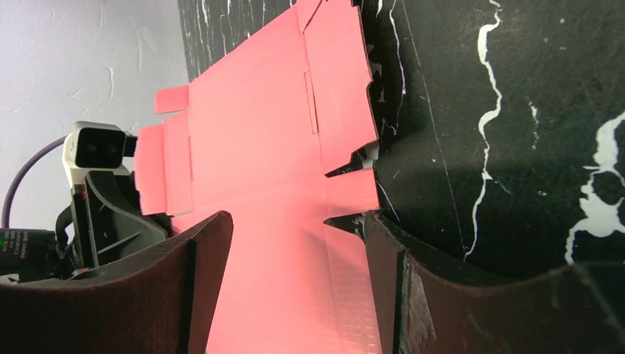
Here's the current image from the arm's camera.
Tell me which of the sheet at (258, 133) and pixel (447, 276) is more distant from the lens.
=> sheet at (258, 133)
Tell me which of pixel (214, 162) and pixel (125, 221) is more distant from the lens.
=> pixel (125, 221)
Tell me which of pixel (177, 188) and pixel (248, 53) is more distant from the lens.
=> pixel (177, 188)
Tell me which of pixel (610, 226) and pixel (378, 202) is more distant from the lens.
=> pixel (378, 202)
